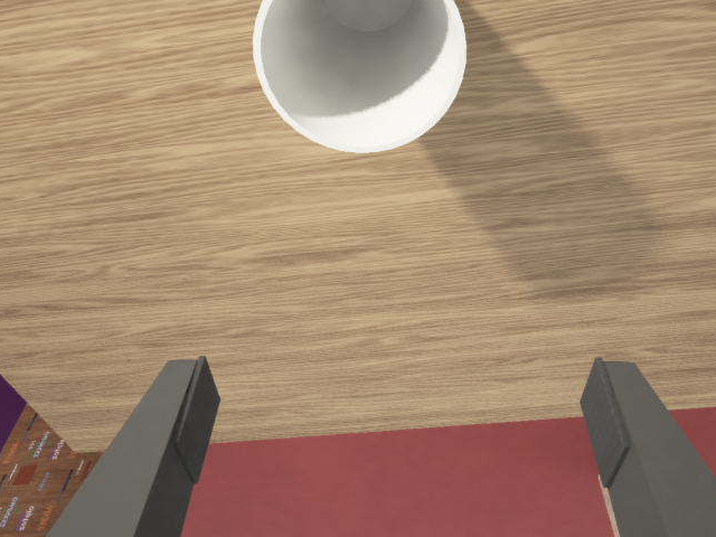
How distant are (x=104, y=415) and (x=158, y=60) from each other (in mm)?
405

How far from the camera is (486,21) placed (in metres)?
0.33

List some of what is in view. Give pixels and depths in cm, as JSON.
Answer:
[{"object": "cup", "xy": [359, 67], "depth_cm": 30.5}]

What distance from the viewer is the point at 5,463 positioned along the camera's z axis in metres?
1.53

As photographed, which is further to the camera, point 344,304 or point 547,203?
point 344,304

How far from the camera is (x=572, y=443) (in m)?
2.15

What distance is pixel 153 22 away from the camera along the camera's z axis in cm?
33.6

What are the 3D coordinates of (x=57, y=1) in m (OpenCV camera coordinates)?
(-0.167, -0.148, 0.331)

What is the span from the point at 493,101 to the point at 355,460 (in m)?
2.10

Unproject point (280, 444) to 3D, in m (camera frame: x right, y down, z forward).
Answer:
(-0.292, 0.666, 2.212)

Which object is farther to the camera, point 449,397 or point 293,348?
point 449,397

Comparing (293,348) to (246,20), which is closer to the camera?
(246,20)

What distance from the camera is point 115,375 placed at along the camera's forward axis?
565 mm

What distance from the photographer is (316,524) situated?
105.12 inches

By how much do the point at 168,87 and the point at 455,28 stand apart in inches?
8.17

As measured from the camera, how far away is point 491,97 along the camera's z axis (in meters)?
0.36

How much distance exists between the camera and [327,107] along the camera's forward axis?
27.5 centimetres

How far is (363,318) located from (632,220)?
22.6cm
